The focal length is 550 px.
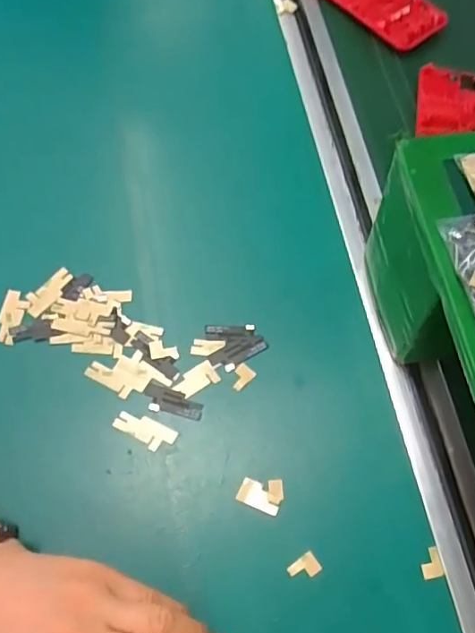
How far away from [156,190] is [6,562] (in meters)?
0.989

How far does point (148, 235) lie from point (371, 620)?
949 mm

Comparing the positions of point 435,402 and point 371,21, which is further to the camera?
point 371,21

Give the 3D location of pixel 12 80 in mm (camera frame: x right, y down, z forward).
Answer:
(-392, -399, 1106)

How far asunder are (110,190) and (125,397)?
95.3 cm

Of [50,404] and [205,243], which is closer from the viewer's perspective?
[50,404]

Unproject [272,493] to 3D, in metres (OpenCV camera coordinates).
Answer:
(0.022, 0.111, 0.329)

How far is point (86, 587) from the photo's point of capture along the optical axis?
10.26 inches

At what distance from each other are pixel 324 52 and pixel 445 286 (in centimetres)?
30.9

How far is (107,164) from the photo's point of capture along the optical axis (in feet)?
3.959

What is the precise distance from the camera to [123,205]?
4.117 ft

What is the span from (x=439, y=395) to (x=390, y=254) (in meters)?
0.099

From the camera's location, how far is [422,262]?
0.314 metres

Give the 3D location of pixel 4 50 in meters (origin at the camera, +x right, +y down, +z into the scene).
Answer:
(-0.378, -0.419, 1.041)

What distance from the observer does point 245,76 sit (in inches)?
33.62

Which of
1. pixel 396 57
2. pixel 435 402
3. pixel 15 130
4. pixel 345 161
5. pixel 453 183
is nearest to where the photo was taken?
pixel 453 183

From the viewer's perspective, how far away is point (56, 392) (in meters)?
0.372

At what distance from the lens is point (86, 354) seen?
383mm

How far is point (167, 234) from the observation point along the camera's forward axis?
129.3 centimetres

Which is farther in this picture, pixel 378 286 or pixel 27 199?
pixel 27 199

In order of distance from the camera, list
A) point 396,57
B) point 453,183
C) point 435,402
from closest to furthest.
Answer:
point 453,183
point 435,402
point 396,57

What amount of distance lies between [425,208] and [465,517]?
18.6cm

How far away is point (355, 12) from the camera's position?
0.536 metres
